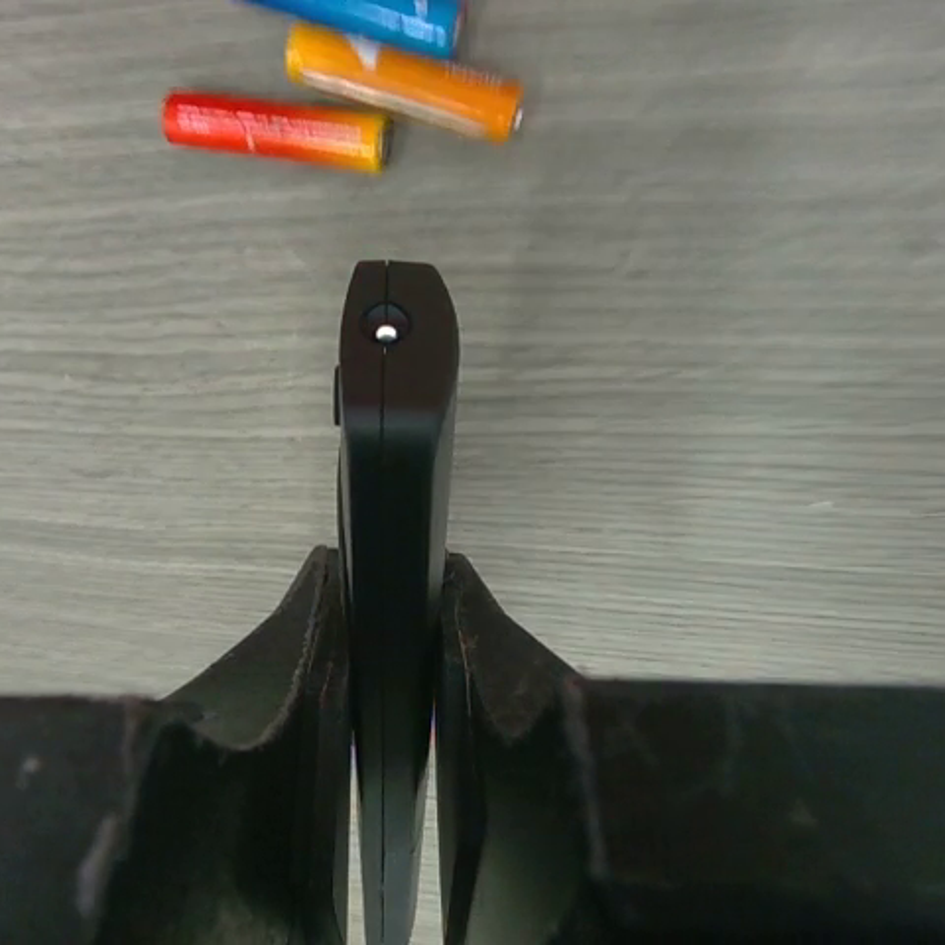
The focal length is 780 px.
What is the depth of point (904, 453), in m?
0.147
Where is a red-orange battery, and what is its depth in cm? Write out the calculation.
Position in the image: (345, 138)
Edge pixels: (162, 112), (388, 145)
Span in pixels = √((388 − 162)² + (145 − 112)²) = 228 px
Actual span ≈ 4.3 cm
Distance from the camera = focal length × actual span / span in pixels = 780 × 4.3 / 228 = 14.7 cm
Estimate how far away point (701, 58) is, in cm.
12.9
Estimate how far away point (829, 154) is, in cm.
13.1
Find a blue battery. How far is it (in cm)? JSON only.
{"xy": [424, 28], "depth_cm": 12.8}
